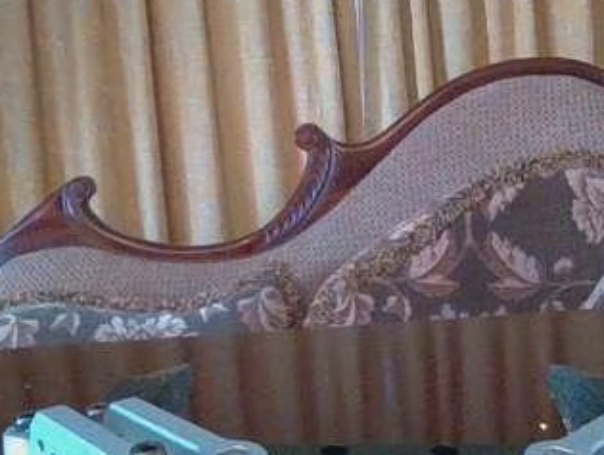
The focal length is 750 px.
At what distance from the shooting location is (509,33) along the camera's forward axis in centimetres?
220.7

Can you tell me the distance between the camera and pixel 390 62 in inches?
86.46

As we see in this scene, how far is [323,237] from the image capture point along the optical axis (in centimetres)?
173.6

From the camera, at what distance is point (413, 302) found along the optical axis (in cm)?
145.7

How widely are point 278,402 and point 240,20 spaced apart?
1.937 meters

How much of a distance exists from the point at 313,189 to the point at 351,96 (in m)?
0.555

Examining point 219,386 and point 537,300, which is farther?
point 537,300

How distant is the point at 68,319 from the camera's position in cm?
156.3

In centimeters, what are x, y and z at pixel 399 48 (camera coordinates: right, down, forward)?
(29.0, -52.9, 220.1)

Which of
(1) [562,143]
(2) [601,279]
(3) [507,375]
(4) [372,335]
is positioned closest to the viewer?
(3) [507,375]

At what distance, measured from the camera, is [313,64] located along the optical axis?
86.87 inches

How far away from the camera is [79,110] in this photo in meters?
2.299

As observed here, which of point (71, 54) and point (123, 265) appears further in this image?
point (71, 54)

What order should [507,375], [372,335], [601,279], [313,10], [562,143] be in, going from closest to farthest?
1. [507,375]
2. [372,335]
3. [601,279]
4. [562,143]
5. [313,10]

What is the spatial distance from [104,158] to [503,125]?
48.75 inches

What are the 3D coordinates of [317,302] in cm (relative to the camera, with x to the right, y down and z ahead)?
(3.2, 15.0, 152.2)

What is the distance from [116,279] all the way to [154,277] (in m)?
0.087

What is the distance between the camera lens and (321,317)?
1.494m

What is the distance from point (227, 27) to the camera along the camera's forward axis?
2.244 m

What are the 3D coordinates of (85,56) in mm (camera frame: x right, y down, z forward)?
(-653, -517, 2279)

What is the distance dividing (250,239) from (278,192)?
0.527m

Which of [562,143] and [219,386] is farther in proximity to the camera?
[562,143]

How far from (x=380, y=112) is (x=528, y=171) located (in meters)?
0.812
